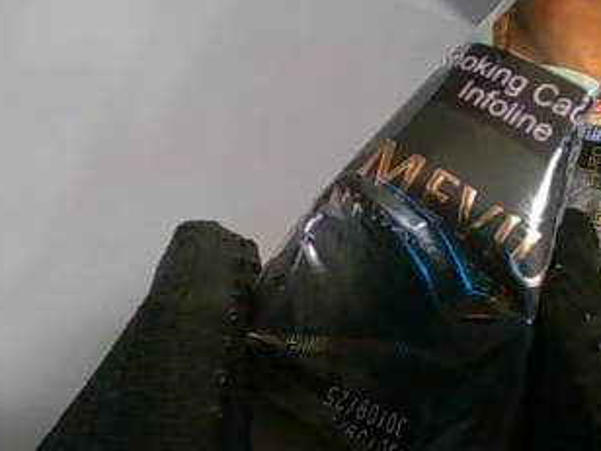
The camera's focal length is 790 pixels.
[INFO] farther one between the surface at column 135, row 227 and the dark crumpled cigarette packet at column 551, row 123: the surface at column 135, row 227
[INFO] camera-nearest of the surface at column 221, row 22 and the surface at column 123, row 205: the surface at column 123, row 205
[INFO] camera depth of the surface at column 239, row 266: 8.8 centimeters
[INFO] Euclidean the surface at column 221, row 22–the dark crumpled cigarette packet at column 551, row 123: 6.7 centimeters
